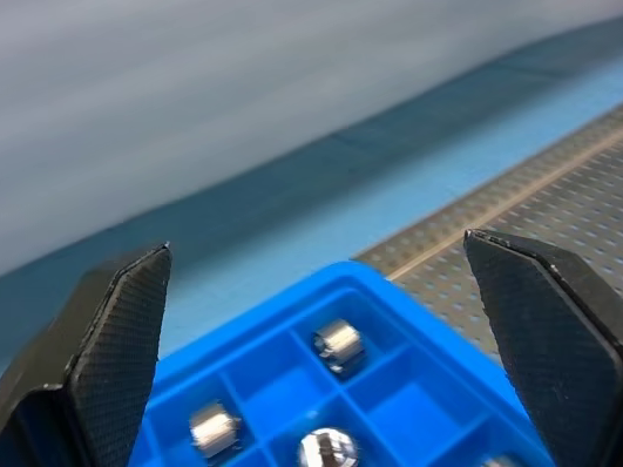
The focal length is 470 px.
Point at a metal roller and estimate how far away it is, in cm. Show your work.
Pixel: (337, 343)
Edges: (326, 325), (354, 368)
Apparent span = sqrt((354 - 326)**2 + (368 - 325)**2) = 51 px
Real span ~ 3.2 cm
Depth = focal length * real span / apparent span = 470 * 3.2 / 51 = 29.5 cm
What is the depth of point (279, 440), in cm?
24.2
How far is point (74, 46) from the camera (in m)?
0.449
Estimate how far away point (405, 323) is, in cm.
27.0
